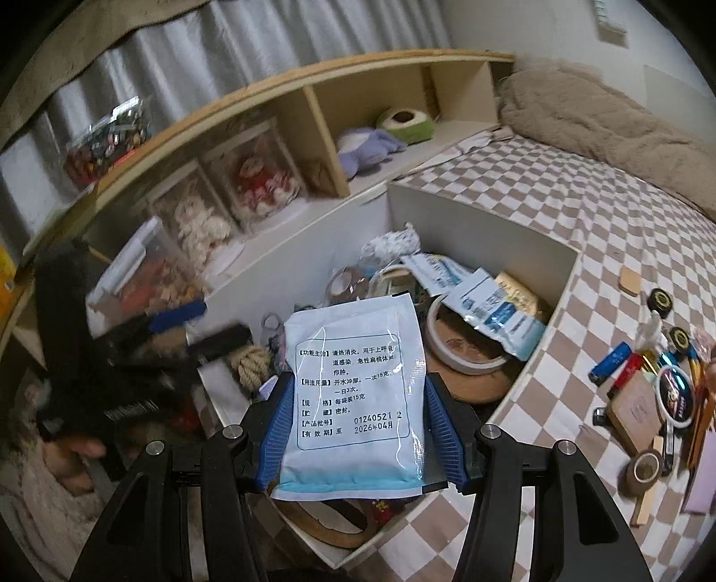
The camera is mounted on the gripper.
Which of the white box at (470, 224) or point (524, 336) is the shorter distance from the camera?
Point (524, 336) is closer.
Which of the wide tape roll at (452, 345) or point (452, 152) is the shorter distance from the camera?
The wide tape roll at (452, 345) is closer.
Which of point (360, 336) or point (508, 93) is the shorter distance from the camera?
Point (360, 336) is closer.
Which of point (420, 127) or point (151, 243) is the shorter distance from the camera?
Point (151, 243) is closer.
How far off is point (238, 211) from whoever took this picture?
About 498mm.
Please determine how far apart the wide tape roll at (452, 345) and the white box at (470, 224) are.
Around 144mm, point to point.
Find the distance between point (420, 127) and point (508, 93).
Looks like 422mm.
